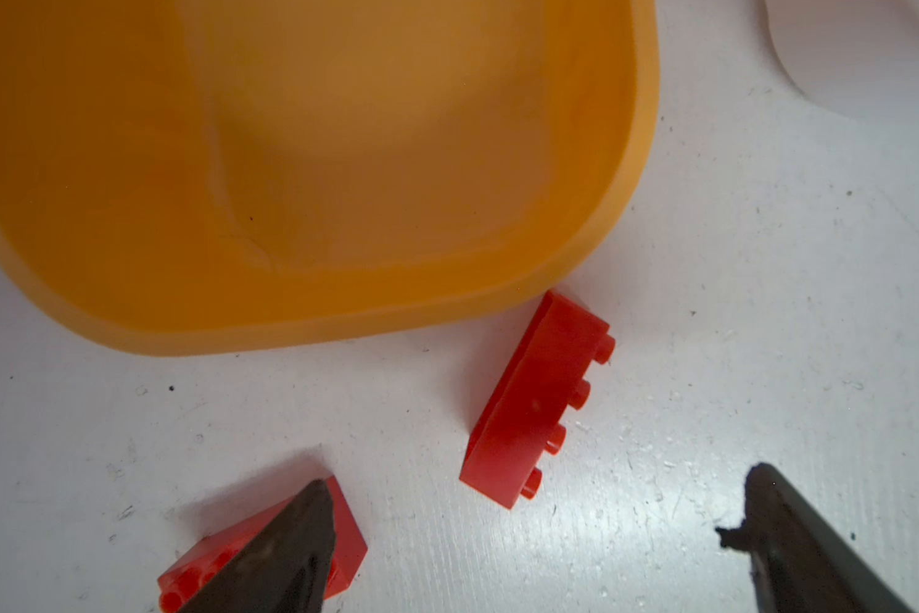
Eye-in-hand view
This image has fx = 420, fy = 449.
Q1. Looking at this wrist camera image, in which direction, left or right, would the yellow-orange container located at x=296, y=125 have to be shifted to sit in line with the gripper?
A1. right

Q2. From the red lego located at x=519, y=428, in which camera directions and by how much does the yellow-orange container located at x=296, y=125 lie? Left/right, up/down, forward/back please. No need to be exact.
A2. 0.08 m to the left, 0.10 m up, 0.03 m forward

